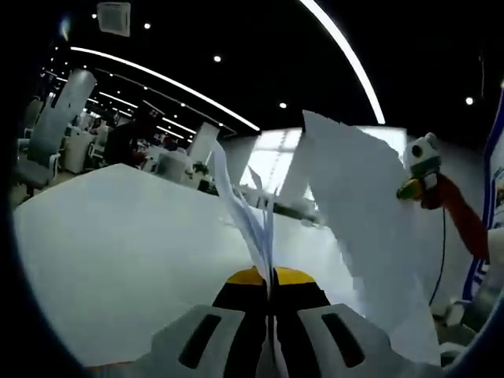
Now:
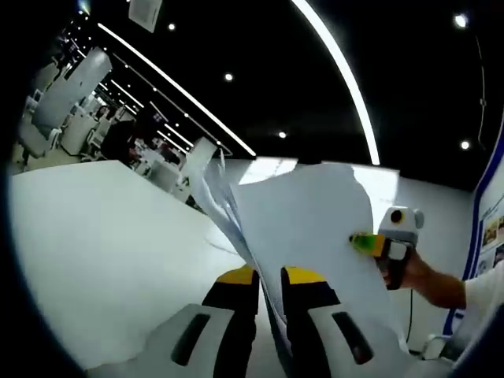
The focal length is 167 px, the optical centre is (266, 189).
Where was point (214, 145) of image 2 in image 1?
[217, 127]
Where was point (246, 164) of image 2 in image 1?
[252, 141]
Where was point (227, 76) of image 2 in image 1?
[215, 58]
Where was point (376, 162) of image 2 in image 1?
[382, 121]
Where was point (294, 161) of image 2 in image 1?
[299, 130]
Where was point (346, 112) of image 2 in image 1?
[343, 74]
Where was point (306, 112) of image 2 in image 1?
[303, 79]
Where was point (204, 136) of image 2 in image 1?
[205, 121]
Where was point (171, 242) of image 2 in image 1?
[186, 230]
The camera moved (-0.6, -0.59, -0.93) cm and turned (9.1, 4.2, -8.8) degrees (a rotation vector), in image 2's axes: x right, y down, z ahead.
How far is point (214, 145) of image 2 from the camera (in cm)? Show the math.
Match in image 1: (217, 127)
Lens distortion: too large to triangulate
Depth by eye ≈ 577.7 cm
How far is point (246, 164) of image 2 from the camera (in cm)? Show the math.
Match in image 1: (252, 141)
Lens distortion: small
With the camera's turn undone = (252, 141) rotated by (-9.1, -4.2, 8.8) degrees = (246, 166)
Disparity in y = 166 - 164 = 2 px, too small to triangulate
Depth by eye ≈ 540.9 cm
